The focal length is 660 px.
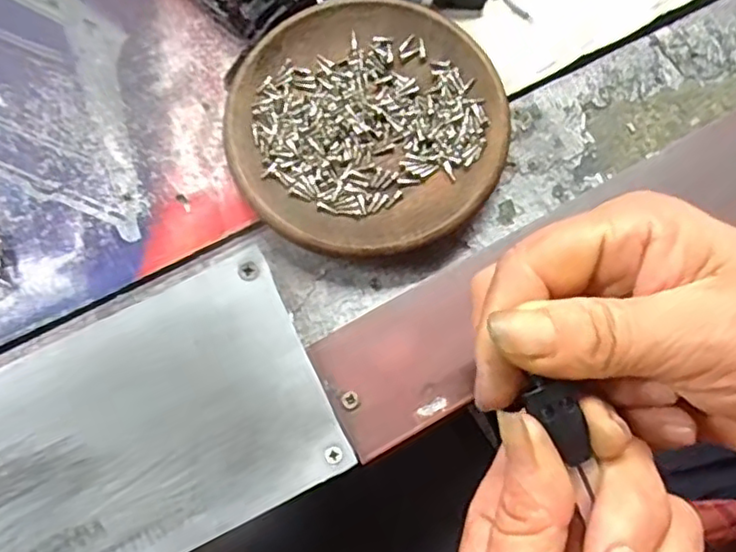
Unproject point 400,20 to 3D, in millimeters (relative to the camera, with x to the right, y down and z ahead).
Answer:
(14, -112, 288)

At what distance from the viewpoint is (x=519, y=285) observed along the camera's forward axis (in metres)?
0.193

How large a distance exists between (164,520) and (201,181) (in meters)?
0.135

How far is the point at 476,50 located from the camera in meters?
0.279

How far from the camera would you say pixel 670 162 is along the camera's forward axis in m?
0.285

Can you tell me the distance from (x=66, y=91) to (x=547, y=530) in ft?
0.864

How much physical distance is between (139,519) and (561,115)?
0.779ft

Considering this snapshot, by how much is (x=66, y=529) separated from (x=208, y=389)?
70 millimetres

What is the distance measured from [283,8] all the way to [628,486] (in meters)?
0.233

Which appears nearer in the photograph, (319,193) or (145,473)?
(145,473)

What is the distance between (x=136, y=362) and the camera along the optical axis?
257 mm

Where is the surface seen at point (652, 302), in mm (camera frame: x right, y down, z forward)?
(78, 7, 181)

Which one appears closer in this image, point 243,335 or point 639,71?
point 243,335

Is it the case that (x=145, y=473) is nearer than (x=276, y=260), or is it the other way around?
(x=145, y=473)

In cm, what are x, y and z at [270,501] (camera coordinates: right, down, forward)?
(-3.6, 8.3, 24.5)

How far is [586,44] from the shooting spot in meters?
0.294

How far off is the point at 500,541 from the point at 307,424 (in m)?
0.093

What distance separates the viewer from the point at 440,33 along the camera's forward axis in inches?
11.17

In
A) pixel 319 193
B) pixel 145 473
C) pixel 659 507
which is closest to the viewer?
pixel 659 507

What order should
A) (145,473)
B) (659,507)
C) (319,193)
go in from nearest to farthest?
(659,507) → (145,473) → (319,193)

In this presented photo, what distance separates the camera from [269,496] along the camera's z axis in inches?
9.68

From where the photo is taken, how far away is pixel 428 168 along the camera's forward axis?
275mm

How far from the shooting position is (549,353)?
0.581 ft
